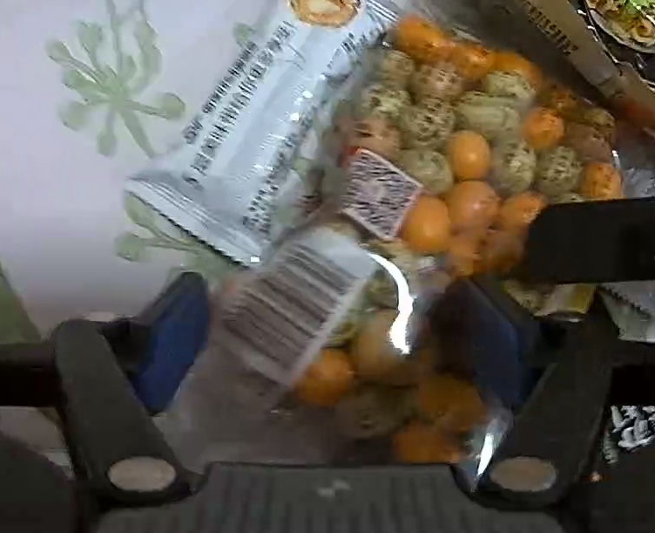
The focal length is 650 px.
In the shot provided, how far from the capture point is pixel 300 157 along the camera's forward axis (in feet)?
0.608

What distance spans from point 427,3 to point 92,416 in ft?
0.687

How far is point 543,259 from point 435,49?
85mm

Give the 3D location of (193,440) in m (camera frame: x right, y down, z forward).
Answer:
(-0.036, 0.049, 0.174)

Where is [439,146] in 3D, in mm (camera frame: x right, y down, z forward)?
(33, -35, 186)

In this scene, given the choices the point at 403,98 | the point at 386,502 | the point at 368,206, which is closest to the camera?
the point at 386,502

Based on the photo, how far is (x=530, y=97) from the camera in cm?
20.2

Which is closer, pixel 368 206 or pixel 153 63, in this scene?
pixel 368 206

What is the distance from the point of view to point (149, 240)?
187mm

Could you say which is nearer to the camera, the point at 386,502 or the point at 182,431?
the point at 386,502

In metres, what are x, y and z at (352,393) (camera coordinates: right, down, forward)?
(0.006, 0.033, 0.169)

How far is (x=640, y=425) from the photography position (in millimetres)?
195

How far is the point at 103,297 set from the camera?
17.9 cm

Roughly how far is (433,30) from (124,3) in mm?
107

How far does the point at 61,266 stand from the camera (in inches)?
7.00

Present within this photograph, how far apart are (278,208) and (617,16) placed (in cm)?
13.0

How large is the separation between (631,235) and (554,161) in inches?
2.77

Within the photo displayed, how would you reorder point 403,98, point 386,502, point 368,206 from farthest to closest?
point 403,98, point 368,206, point 386,502

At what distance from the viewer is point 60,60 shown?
0.193 metres

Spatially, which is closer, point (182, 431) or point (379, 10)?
point (182, 431)

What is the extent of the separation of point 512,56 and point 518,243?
70 millimetres

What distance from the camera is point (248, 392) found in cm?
17.9

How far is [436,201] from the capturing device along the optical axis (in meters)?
0.177
